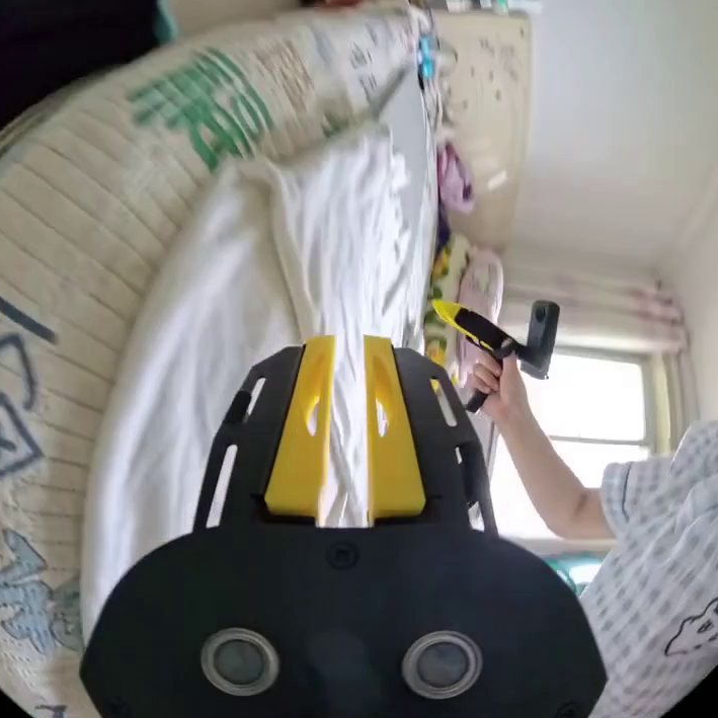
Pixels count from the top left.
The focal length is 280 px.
Operator: What's the distance to the spot at (175, 284) from the camera position?
a: 54mm
b: 107mm
Robot: b
Operator: I want to know how far the spot at (237, 148) is from the camera.
a: 129mm
b: 40mm
c: 72mm
d: 231mm
Robot: a
Operator: How far from the camera would you say the spot at (355, 278) is?
a: 296mm
b: 461mm
Robot: a
Operator: How far is the spot at (175, 284) located from the spot at (355, 278)?
a: 211mm
b: 452mm
Robot: a
Operator: Is the spot at (387, 322) less than 1000mm from the camera?
a: Yes
b: No
Robot: a
Operator: What's the distance from my viewpoint to the spot at (502, 402)?
a: 399mm
b: 835mm
Robot: a
